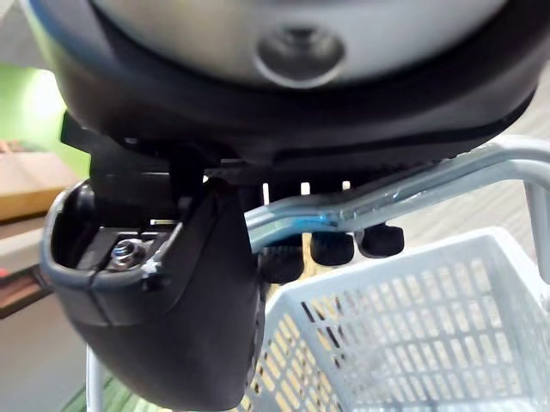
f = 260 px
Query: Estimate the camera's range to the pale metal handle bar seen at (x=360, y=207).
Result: 9.5 centimeters.
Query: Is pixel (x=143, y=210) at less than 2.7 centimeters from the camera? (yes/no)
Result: no
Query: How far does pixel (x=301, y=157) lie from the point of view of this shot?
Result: 6.5 centimeters or so.
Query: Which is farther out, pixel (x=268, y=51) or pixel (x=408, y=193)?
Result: Pixel (x=408, y=193) is further.
